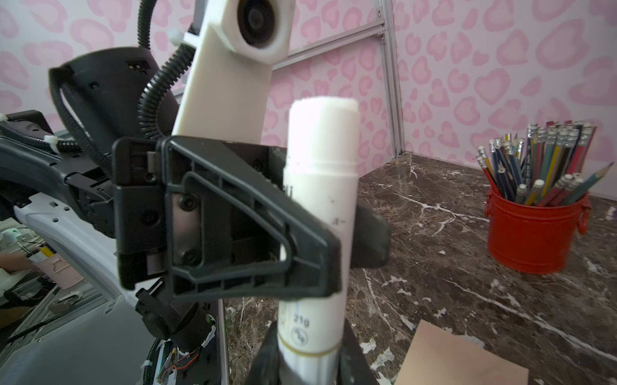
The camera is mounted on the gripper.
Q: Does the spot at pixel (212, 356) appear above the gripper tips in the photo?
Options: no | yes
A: no
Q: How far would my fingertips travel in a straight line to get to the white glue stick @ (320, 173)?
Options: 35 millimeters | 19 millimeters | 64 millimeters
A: 64 millimeters
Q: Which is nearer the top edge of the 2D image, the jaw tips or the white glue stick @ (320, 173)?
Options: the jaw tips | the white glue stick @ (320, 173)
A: the white glue stick @ (320, 173)
